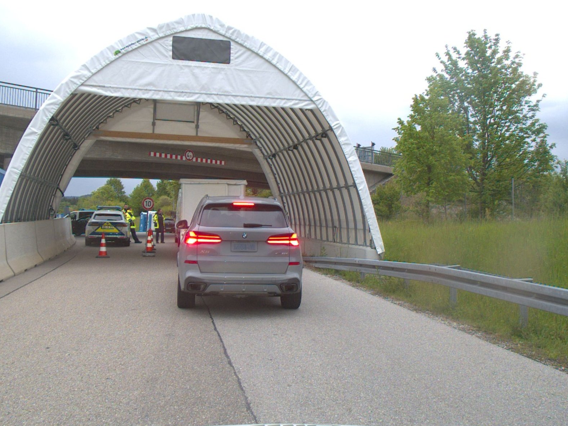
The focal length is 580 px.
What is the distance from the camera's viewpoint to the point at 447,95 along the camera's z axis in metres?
32.5

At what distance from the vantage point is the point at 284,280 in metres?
8.69

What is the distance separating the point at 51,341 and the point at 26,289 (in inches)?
195

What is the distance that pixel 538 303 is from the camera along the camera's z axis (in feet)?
24.2

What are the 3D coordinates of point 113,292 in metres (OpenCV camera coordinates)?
(-3.22, 1.42, 10.95)

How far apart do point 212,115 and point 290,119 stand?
258 inches

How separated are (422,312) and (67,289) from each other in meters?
6.60

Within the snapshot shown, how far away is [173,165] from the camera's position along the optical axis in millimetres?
44095

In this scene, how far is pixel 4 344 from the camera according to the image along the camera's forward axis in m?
6.51

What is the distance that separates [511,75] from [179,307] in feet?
93.1

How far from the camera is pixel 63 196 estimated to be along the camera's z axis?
80.5 ft

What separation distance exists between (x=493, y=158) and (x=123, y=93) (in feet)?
80.8

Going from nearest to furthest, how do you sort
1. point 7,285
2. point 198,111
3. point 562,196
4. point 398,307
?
point 398,307 → point 7,285 → point 562,196 → point 198,111

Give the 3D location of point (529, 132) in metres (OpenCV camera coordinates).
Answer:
(13.10, -4.12, 31.63)

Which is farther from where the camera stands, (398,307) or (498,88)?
(498,88)

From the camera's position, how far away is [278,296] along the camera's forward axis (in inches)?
370

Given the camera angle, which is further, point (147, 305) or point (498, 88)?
point (498, 88)

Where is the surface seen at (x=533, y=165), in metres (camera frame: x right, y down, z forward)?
(13.33, -2.41, 31.63)

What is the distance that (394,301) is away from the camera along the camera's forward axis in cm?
1047

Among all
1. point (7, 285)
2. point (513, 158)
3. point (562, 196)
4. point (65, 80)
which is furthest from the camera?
point (513, 158)

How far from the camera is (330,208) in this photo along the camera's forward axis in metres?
20.8

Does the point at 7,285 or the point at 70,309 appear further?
the point at 7,285

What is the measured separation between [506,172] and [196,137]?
18.9 metres
